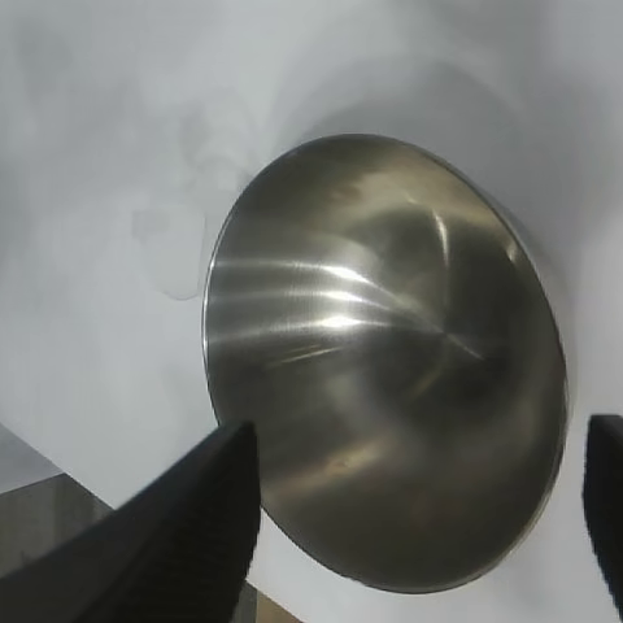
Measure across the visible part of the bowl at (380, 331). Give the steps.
Real span ≈ 19.6 cm
Edge pixels: (281, 157), (491, 566)
Apparent span = sqrt((491 - 281)^2 + (566 - 157)^2) = 460 px
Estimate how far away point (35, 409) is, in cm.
55.8
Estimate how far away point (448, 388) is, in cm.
35.0
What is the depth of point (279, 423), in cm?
34.9
